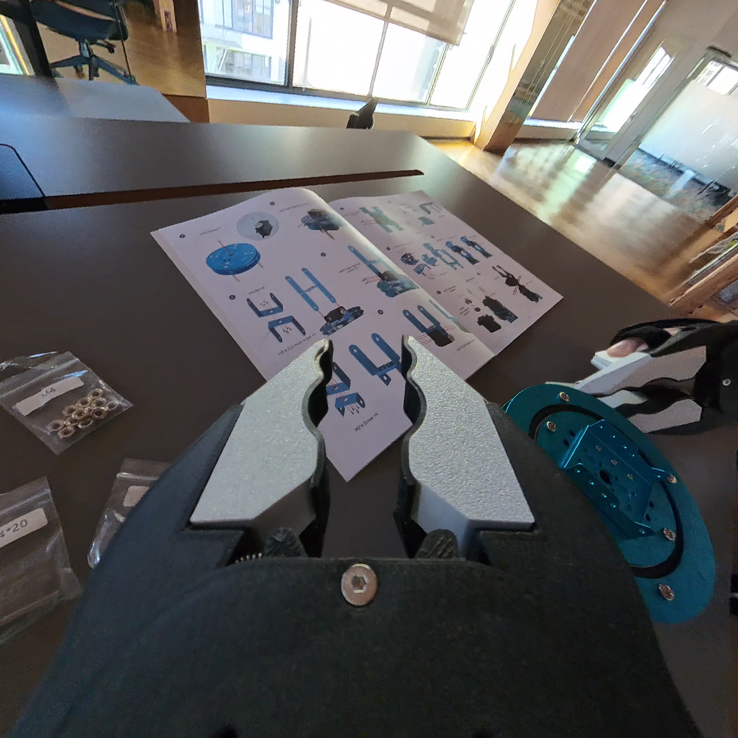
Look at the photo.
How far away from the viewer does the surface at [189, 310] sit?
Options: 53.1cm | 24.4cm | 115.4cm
24.4cm
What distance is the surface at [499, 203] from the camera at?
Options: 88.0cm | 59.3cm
59.3cm
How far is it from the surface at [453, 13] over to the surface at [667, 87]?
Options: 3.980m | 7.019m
3.980m
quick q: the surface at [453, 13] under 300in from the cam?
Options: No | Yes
Yes
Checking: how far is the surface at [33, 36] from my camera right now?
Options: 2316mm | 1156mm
1156mm
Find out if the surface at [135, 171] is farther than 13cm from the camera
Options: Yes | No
Yes
